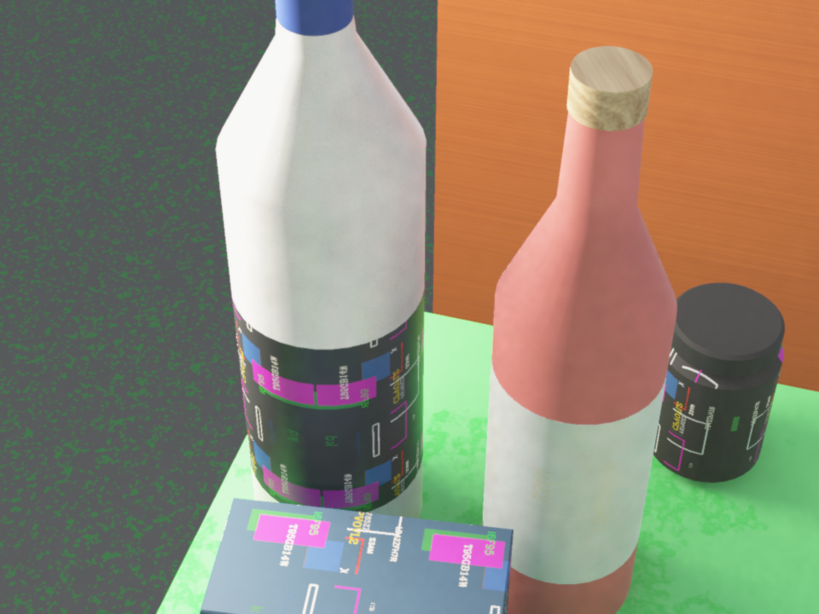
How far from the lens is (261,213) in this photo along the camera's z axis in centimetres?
59.7

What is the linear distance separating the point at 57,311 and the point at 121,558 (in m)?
0.463

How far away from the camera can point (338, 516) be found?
0.671 meters

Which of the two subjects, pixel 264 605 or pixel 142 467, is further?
pixel 142 467

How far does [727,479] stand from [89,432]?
129.6 centimetres

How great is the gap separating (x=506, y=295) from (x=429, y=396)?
9.19 inches

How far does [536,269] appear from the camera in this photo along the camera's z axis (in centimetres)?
59.1

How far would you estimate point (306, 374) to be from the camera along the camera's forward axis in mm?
652

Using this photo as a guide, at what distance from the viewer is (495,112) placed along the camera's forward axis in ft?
3.763

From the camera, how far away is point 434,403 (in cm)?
82.9

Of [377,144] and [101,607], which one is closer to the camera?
[377,144]

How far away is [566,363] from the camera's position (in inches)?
23.33

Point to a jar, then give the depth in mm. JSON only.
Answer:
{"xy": [719, 382], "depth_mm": 732}

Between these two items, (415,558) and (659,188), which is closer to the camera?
(415,558)

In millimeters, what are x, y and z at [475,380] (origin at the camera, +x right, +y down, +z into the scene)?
(38, 42, 842)

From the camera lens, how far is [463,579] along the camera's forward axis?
64.5 centimetres

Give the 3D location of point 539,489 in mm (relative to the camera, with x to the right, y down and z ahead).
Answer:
(57, 80, 649)

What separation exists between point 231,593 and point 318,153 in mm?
198
